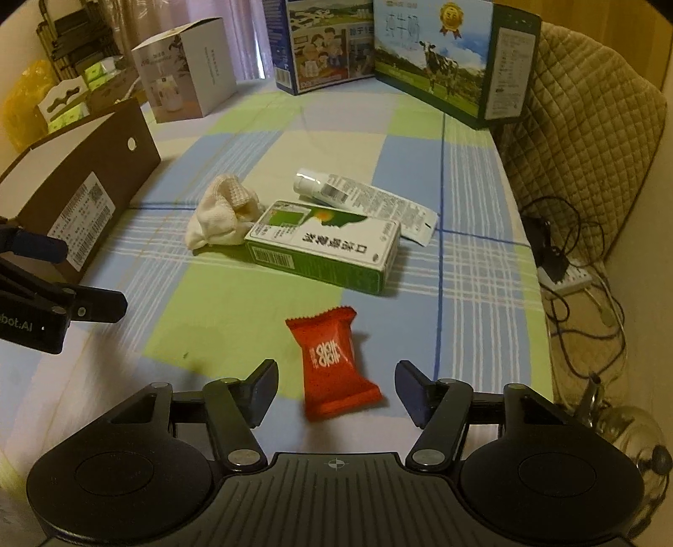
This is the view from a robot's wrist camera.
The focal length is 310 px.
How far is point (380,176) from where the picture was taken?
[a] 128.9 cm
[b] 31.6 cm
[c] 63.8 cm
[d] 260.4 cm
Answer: [b]
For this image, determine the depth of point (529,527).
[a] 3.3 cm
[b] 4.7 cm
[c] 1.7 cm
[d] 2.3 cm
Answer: [a]
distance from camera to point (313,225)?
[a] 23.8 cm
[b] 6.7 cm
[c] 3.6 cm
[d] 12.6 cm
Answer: [a]
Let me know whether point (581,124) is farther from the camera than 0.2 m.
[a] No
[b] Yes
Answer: [b]
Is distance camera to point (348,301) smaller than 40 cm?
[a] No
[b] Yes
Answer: [b]
